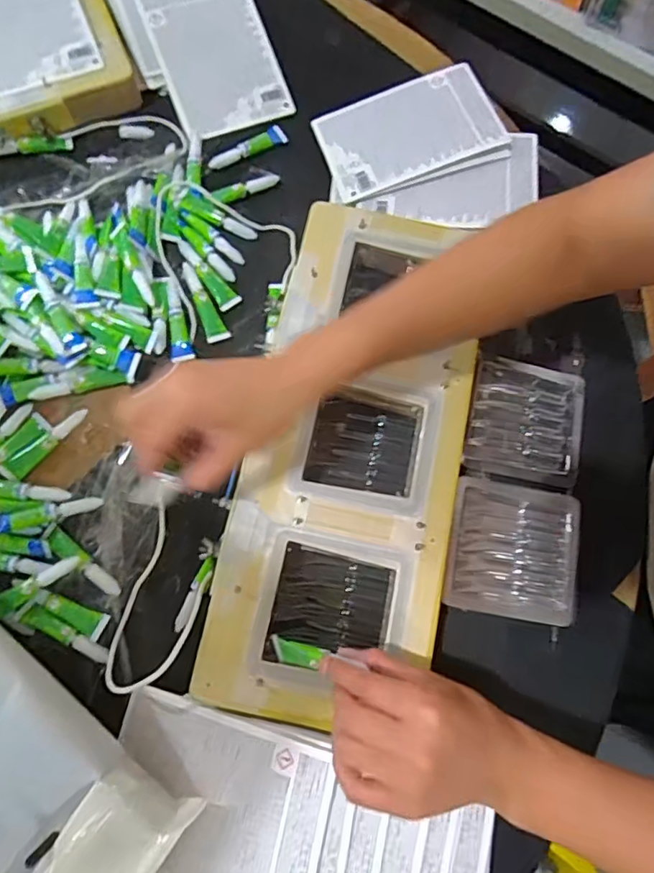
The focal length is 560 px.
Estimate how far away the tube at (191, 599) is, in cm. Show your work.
Endpoints: (213, 556), (175, 633)
Real size: about 6.8 cm
Apparent size = sqrt((213 - 175)^2 + (633 - 556)^2) = 86 px
Depth = focal length * real size / apparent size = 560 * 6.8 / 86 = 44.3 cm
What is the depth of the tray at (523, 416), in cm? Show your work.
Endpoints: (537, 366), (516, 481)
Real size: about 10.2 cm
Apparent size = sqrt((537 - 516)^2 + (481 - 366)^2) = 117 px
Depth = focal length * real size / apparent size = 560 * 10.2 / 117 = 48.8 cm
